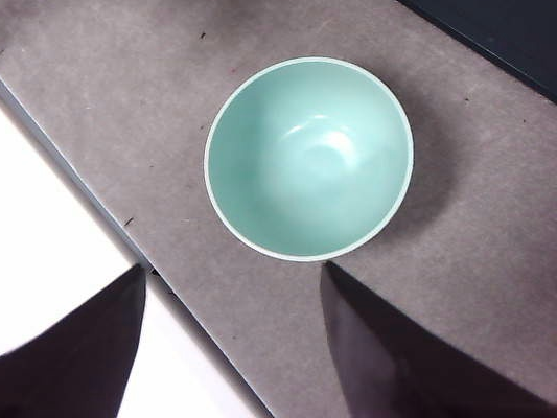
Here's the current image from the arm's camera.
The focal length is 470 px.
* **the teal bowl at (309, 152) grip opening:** 4.6 inches
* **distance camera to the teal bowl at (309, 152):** 12.7 inches
